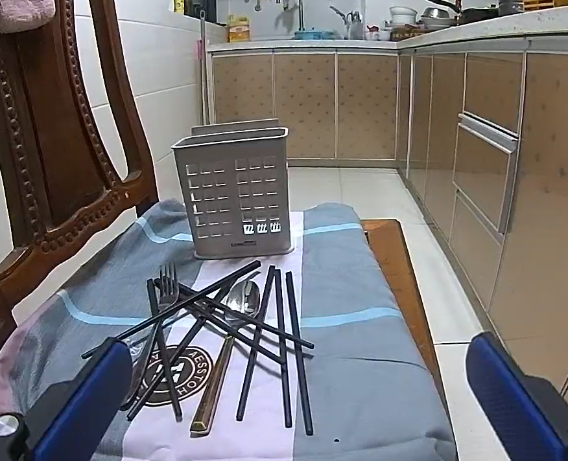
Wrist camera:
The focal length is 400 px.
### Seen from the camera, which is farther off, the spot at (x=146, y=111) or the spot at (x=179, y=411)? Tell me briefly.
The spot at (x=146, y=111) is further.

### What's the range from the camera to the spot at (x=279, y=230)? Tell me briefly.
About 523 millimeters.

### Distance from camera: which is greater, the spot at (x=340, y=10) or the spot at (x=542, y=117)? Tell me briefly.
That's the spot at (x=340, y=10).

### Given the spot at (x=275, y=372) and the spot at (x=281, y=281), return the one farther from the camera. Tell me briefly.
It's the spot at (x=281, y=281).

### What's the straight distance from the spot at (x=340, y=10) over to the spot at (x=542, y=117)? Tell me briefly.
About 2292 millimeters.

### How far is the spot at (x=146, y=111) to the spot at (x=279, y=230)? Tell me briefly.
~1243 millimeters

